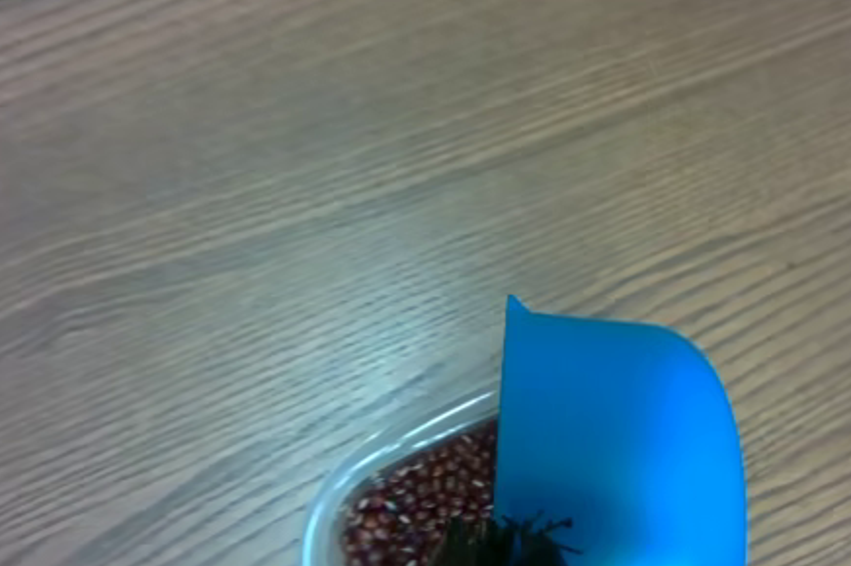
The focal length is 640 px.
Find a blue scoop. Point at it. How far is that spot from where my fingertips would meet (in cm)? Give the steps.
Where the fingertips would meet: pixel (514, 563), depth ≈ 9.5 cm
Blue scoop: pixel (619, 432), depth ≈ 10.2 cm
Ahead = object depth - fingertip depth = 10.2 - 9.5 = 0.7 cm
Right of the fingertips ≈ 1.7 cm
Down from the fingertips ≈ -1.9 cm
Total distance = sqrt(ahead^2 + right^2 + down^2) = sqrt(0.7^2 + 1.7^2 + (-1.9)^2) = 2.6 cm
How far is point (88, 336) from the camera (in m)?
0.288
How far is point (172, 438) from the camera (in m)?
0.285
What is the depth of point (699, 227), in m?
0.337
